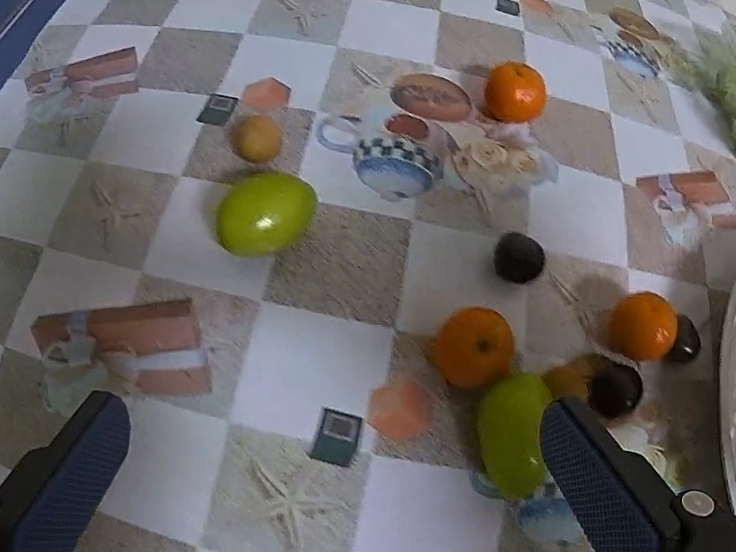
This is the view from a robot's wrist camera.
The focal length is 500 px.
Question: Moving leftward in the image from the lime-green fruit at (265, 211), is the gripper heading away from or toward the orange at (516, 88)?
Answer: Away from

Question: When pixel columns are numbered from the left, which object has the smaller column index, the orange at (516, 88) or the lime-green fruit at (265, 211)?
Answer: The lime-green fruit

